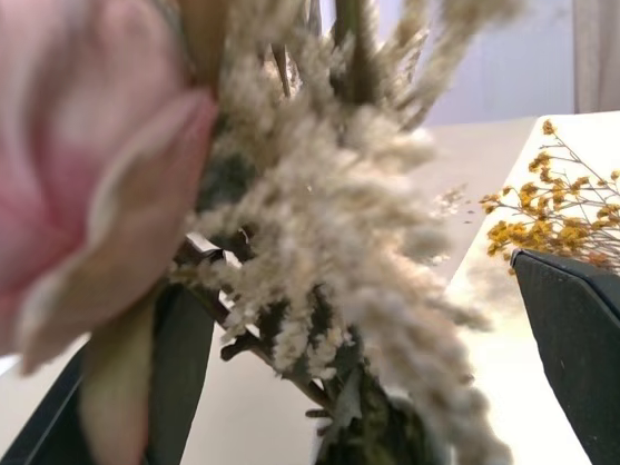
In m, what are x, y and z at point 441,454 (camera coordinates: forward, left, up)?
(0.074, -0.023, -0.038)

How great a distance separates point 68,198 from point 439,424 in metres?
0.067

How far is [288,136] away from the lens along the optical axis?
0.072 metres

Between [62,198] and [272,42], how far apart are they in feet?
0.127

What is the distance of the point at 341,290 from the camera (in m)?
0.070

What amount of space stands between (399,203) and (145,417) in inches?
2.09

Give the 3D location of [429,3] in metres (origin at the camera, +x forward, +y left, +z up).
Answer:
(0.071, -0.020, 0.038)

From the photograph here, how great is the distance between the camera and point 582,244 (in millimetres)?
312

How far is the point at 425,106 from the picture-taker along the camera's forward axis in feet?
0.262

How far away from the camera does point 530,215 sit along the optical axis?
0.310 m

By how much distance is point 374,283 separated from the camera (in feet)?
0.226

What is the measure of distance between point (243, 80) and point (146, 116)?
16 millimetres

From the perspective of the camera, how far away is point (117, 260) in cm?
6.9

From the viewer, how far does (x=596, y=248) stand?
0.316 meters

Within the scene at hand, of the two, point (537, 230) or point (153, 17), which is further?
point (537, 230)

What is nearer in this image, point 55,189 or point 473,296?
point 55,189

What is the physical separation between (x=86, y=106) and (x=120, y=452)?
0.170 ft

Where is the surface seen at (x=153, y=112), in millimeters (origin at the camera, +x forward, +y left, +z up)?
(65, 23, 18)

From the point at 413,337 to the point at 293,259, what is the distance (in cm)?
2.3

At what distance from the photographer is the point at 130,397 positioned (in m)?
0.069
